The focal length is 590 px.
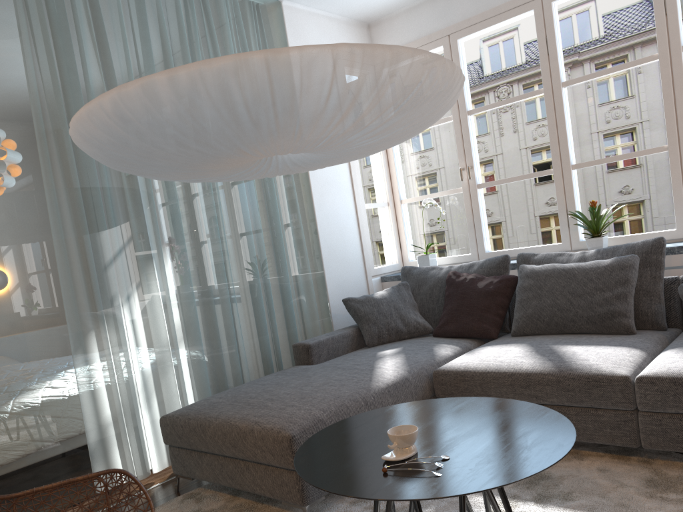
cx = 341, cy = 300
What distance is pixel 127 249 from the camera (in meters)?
3.06

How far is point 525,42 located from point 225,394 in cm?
6309

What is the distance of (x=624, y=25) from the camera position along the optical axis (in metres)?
51.7

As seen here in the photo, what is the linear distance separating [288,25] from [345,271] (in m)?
1.74

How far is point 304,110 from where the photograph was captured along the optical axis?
68.2 inches

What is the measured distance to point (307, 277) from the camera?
159 inches

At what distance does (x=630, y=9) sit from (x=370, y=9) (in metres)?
57.8

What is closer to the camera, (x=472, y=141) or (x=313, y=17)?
(x=313, y=17)

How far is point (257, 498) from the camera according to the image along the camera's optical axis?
2.72 meters

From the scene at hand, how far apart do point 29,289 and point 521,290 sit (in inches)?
100

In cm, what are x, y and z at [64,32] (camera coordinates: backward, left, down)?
(-288, 135, -131)

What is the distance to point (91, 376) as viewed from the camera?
2879 mm

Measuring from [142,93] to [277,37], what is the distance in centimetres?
259

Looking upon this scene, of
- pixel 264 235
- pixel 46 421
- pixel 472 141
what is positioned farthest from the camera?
pixel 472 141

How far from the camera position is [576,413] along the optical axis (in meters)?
2.54

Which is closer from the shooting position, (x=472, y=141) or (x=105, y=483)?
(x=105, y=483)

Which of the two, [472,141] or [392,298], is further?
[472,141]

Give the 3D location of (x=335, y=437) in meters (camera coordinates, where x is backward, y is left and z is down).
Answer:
(-1.97, 0.02, 0.46)

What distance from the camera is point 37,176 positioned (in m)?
2.74

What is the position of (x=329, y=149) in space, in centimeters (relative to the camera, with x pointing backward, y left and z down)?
(-213, 4, -54)

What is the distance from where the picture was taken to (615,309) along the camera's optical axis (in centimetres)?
298

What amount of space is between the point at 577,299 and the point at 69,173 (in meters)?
2.65

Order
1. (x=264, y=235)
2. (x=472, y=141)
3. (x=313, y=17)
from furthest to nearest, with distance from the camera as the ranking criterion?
(x=472, y=141) > (x=313, y=17) > (x=264, y=235)
